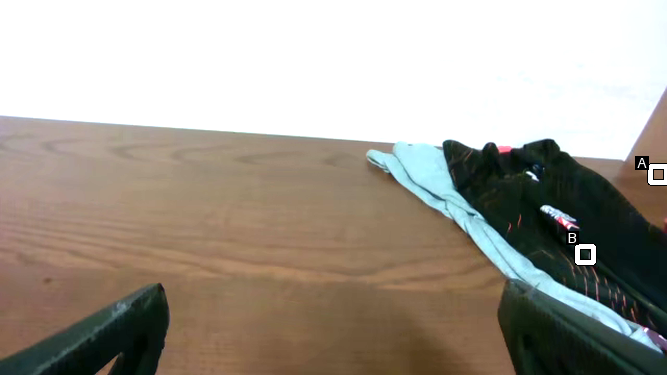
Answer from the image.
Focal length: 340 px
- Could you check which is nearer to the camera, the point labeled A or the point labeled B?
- The point labeled B
